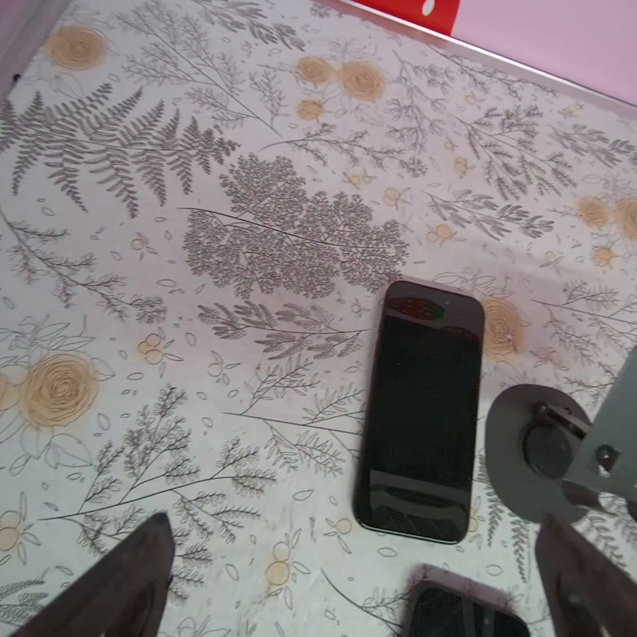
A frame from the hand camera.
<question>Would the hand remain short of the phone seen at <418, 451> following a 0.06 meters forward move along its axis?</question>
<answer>Yes</answer>
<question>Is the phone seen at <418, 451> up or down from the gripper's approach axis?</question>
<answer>Down</answer>
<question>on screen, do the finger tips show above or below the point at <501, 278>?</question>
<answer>Below</answer>
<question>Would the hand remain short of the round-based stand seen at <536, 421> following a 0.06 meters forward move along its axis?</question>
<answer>Yes</answer>
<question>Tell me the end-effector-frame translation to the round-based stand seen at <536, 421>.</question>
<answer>Right: 117 millimeters, then down: 80 millimeters, then forward: 127 millimeters</answer>
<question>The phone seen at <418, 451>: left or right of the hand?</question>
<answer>Right</answer>
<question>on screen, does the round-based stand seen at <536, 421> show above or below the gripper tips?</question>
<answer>Above</answer>
